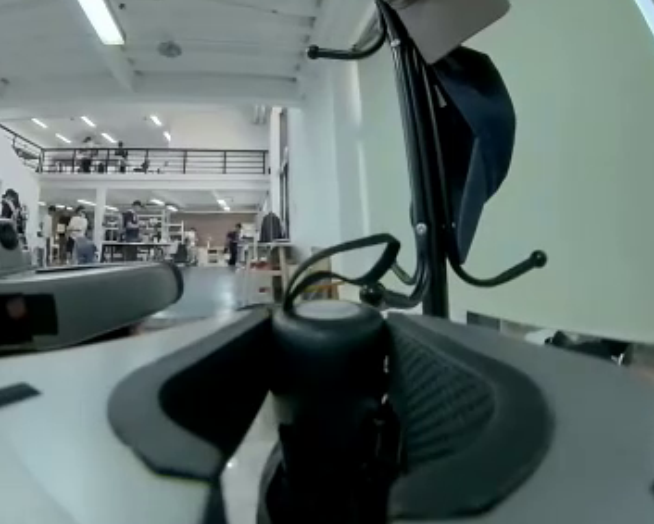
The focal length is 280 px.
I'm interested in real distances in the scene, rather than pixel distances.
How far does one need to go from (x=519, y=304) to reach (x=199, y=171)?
11.719 ft

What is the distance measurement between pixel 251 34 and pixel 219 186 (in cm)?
192.7

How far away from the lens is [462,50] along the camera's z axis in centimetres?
25.1

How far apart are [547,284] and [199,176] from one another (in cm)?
362.3

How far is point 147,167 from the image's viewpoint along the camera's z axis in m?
3.140

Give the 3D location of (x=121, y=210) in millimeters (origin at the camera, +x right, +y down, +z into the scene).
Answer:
(-2763, -544, 3280)

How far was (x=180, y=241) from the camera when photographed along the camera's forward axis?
137.79 inches

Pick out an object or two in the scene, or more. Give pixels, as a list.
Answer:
- umbrella (330, 449)

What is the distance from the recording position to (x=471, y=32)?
19.5 cm

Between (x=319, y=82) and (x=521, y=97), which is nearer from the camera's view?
(x=521, y=97)

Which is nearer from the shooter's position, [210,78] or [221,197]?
[210,78]

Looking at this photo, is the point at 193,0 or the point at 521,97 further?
the point at 193,0

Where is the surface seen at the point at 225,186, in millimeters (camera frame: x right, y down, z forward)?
(-1319, -925, 3393)

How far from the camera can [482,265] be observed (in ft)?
3.345

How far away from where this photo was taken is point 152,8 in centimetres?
140.8

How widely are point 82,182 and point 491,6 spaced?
14.947ft

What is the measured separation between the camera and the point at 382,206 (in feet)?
5.722

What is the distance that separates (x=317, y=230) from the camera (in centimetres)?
248.7
